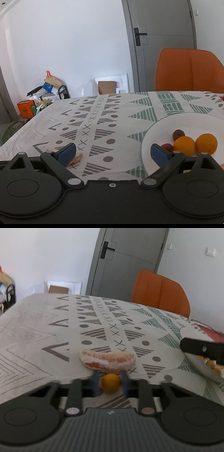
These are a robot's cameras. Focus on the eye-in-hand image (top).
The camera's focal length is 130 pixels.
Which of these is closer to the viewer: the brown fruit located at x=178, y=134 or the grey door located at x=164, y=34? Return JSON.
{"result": "brown fruit"}
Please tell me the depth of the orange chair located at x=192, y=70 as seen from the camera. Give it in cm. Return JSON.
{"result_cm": 61.6}
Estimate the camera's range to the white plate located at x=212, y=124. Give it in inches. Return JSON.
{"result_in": 8.1}
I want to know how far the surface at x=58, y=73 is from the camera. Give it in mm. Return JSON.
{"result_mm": 1819}
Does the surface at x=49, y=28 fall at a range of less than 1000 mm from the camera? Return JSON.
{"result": false}
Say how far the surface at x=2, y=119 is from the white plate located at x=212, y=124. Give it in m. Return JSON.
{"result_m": 3.299}
